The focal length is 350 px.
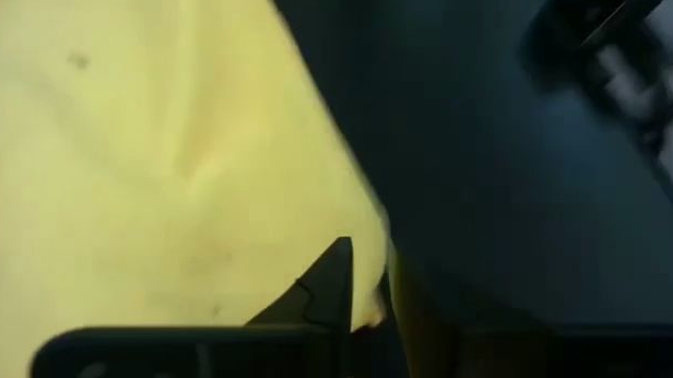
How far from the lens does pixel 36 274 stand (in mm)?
150

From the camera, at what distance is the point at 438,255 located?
0.173 metres

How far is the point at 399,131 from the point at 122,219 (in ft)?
0.481

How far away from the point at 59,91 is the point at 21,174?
5.2 centimetres

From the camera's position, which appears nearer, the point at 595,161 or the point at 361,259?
the point at 361,259

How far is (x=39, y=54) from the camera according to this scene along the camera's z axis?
0.204 m

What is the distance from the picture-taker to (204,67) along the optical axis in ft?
0.658

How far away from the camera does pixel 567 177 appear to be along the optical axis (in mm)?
194

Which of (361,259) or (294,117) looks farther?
(294,117)

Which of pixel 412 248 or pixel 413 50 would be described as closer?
pixel 412 248

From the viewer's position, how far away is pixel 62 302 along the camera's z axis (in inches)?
5.75

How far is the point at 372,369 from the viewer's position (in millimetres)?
150

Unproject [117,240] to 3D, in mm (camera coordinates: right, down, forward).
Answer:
(-99, 23, 158)

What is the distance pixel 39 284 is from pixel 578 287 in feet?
0.806

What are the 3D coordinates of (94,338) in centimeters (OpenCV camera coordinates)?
(-2.4, 1.5, 3.5)

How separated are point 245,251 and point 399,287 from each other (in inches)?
3.61

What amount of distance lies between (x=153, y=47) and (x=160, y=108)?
0.044 m

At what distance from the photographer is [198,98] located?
19.2cm

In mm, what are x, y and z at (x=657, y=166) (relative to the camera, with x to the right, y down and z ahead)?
(185, -13, 201)

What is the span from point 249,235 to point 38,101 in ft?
0.462

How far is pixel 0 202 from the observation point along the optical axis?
16.3 centimetres
